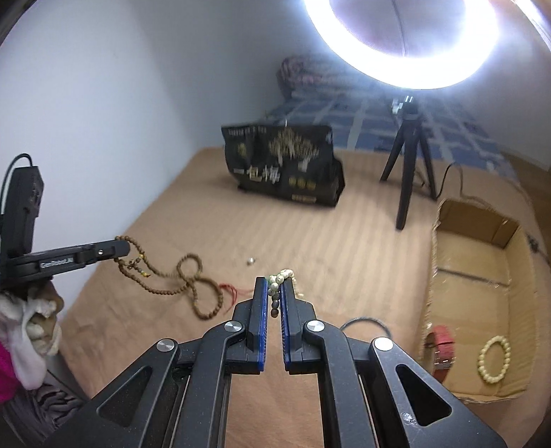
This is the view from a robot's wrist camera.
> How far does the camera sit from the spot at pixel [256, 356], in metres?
~0.067 m
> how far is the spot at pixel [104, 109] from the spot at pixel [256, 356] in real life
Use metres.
~0.609 m
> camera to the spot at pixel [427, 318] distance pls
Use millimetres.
~155 mm
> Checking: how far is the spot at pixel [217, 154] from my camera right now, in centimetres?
~64.2 cm
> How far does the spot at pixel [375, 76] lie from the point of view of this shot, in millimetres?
~230 mm
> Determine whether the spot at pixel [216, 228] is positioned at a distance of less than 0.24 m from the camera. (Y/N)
N
